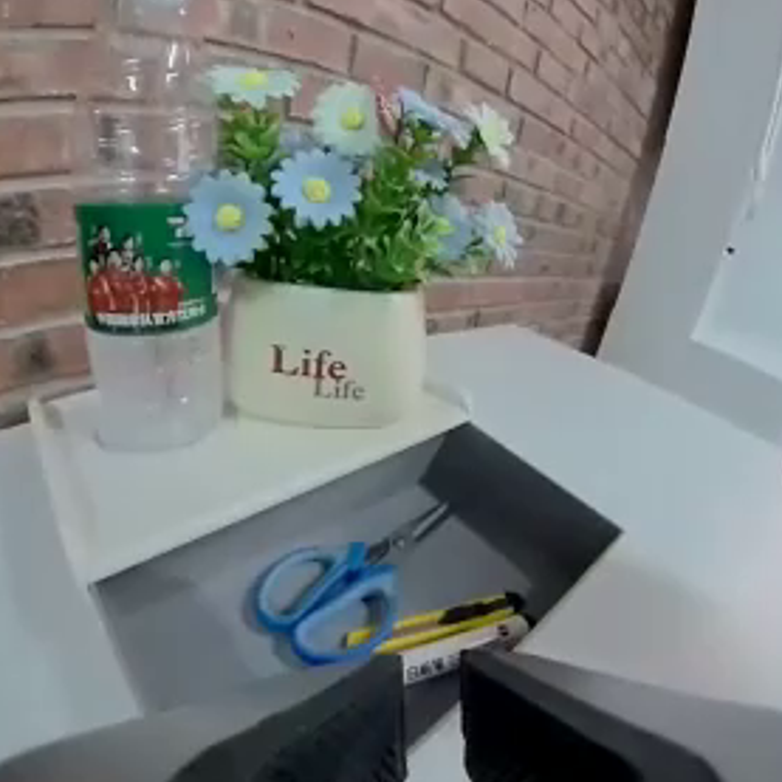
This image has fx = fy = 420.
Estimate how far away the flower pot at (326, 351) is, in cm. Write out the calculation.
Actual size ≈ 7.6 cm
Opposite edges: (317, 428), (331, 288)
Size in pixels = √((331 − 317)² + (428 − 288)²) = 141 px
Distance = focal length × actual size / size in pixels = 420 × 7.6 / 141 = 22.6 cm
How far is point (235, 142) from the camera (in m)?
0.151
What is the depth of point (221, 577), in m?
0.208
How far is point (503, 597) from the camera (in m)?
0.230
